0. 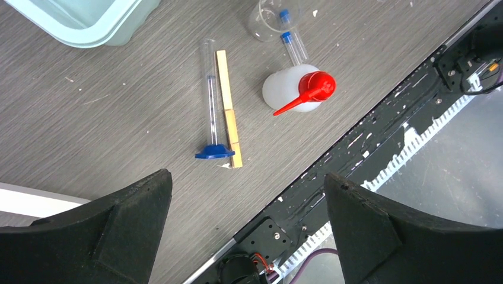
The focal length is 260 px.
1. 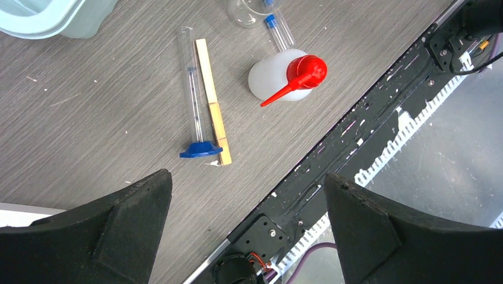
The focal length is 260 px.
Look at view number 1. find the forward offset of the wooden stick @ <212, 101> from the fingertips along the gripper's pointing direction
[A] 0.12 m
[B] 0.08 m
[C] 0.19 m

C

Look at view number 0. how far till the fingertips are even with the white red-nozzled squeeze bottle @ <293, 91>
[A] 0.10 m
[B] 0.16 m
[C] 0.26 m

B

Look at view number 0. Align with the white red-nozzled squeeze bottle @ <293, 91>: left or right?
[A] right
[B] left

A

